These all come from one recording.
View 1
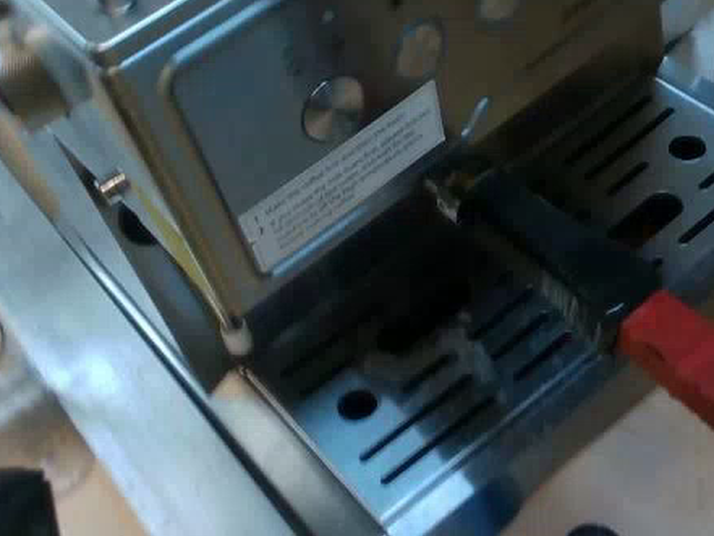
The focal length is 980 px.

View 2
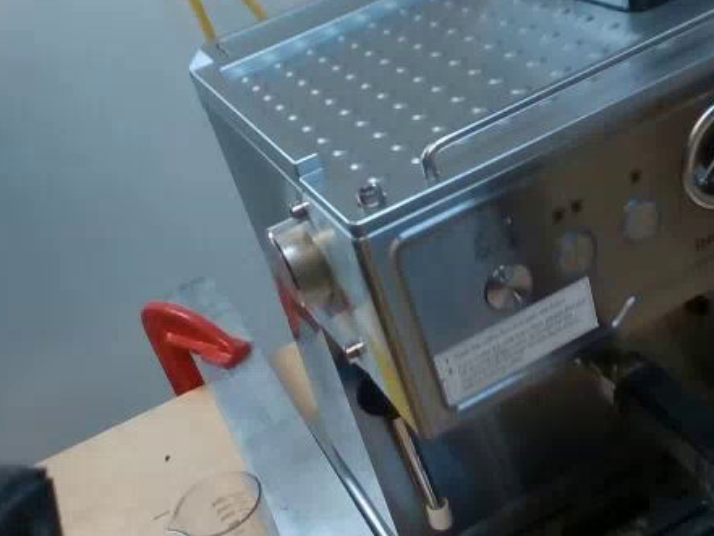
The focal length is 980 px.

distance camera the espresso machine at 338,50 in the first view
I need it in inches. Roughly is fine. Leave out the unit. 10
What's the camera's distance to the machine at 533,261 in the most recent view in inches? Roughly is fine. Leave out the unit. 14
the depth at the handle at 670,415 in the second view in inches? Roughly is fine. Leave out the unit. 15
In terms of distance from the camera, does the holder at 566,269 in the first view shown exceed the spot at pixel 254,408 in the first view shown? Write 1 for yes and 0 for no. 0
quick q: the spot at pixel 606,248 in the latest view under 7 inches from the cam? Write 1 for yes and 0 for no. 0
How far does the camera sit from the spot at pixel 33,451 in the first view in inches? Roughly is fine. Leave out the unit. 19
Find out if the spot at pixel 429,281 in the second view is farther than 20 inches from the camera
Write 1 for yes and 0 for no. 0
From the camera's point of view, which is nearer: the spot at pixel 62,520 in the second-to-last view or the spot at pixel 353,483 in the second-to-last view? spot at pixel 353,483 in the second-to-last view
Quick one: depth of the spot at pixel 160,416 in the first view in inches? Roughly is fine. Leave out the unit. 19
